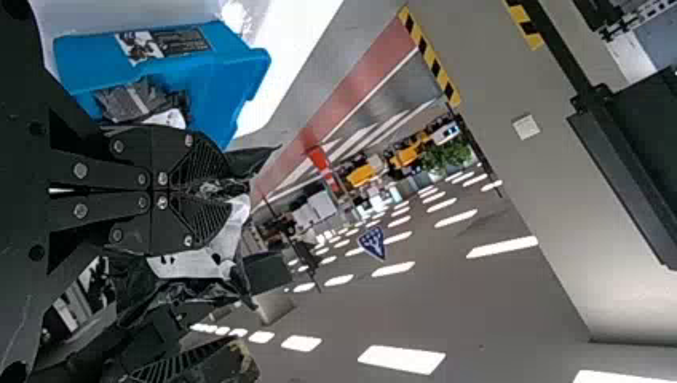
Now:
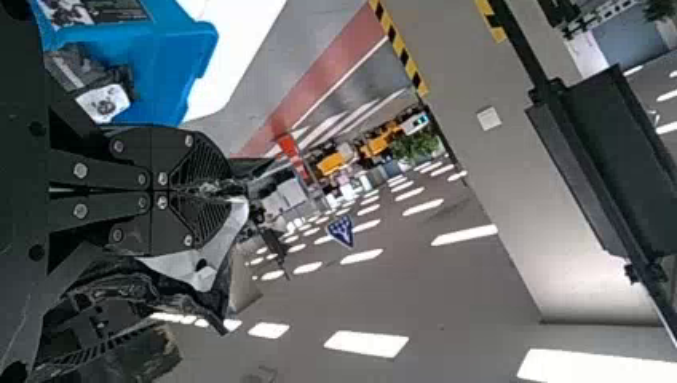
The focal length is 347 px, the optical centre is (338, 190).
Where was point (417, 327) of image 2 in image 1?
[453, 344]
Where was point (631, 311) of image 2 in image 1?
out of view
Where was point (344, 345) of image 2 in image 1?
[378, 360]
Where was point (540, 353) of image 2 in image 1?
[592, 376]
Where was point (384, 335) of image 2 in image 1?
[419, 351]
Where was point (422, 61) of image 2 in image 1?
[453, 71]
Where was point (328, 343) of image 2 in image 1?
[362, 358]
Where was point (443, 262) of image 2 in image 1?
[480, 275]
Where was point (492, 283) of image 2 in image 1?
[533, 298]
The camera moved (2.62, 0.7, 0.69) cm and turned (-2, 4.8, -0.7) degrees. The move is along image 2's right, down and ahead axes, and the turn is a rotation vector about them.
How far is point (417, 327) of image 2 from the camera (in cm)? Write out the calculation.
In image 1: (453, 344)
Lens distortion: small
Without the rotation = (453, 344) rotated by (2, -4.8, 0.7) degrees = (418, 328)
Disparity in x = 418 - 417 = 1 px, too small to triangulate
Estimated depth: about 320.6 cm
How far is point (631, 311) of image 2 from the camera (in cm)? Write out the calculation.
In image 1: out of view, so can't triangulate
Estimated depth: about 209.1 cm
